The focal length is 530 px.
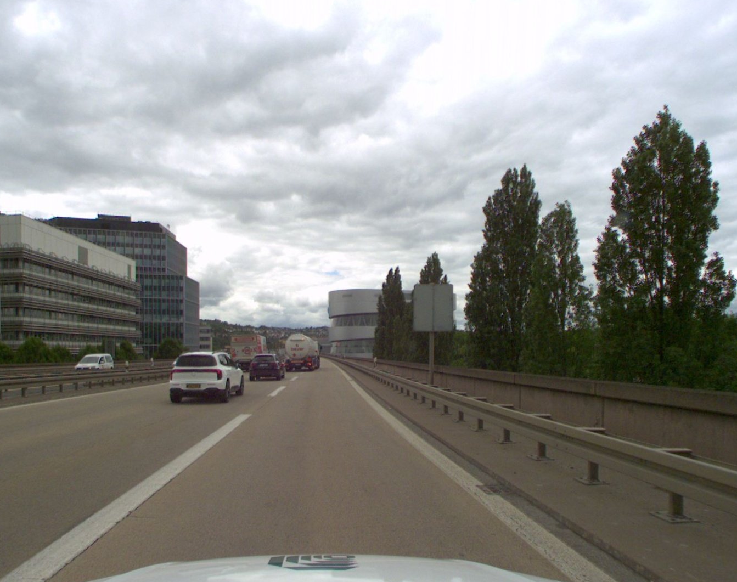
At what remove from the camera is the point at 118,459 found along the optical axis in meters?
7.15

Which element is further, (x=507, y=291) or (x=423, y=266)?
(x=423, y=266)

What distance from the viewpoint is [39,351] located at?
59087 mm

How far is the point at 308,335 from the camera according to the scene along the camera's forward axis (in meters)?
46.5

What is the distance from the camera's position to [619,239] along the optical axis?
90.8 feet

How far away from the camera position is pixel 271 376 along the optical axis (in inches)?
1170

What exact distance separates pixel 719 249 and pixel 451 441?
72.7ft

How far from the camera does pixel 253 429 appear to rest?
10.4 m

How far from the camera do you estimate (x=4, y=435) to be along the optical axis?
29.5ft

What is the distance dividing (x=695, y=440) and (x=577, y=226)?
3237cm

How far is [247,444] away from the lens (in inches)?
342

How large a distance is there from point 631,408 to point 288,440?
523 centimetres

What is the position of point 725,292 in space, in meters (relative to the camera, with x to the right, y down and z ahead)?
(15.47, 0.26, 25.77)

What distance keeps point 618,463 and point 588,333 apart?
112 feet

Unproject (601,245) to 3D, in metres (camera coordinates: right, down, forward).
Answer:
(10.99, -2.02, 27.79)

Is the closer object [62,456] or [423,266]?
[62,456]

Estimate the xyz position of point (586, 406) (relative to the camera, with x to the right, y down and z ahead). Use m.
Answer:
(3.22, 1.76, 8.35)

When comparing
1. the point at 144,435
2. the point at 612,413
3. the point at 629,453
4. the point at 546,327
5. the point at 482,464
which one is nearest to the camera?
the point at 629,453

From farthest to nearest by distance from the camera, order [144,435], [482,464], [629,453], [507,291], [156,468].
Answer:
1. [507,291]
2. [144,435]
3. [482,464]
4. [156,468]
5. [629,453]

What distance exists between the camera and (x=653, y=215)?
84.4 feet

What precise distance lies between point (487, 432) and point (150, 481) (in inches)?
237

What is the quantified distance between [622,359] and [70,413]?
79.0 ft

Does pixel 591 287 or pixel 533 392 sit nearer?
pixel 533 392
